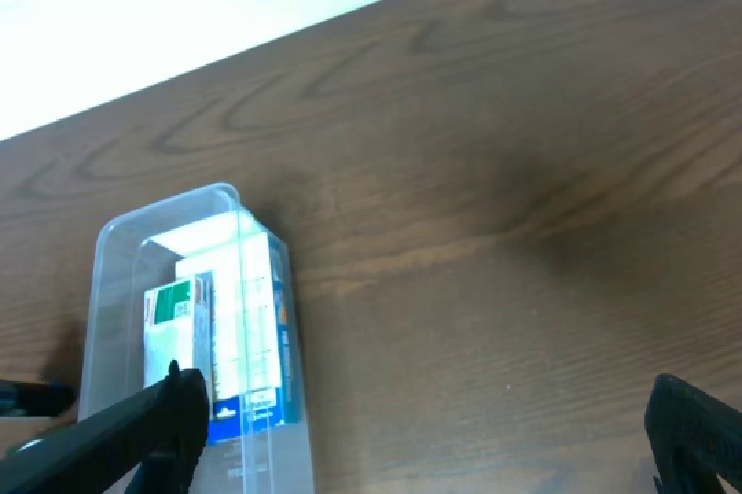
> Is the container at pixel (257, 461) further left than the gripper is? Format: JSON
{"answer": true}
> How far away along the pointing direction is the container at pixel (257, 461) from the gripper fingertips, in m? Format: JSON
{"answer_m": 0.161}
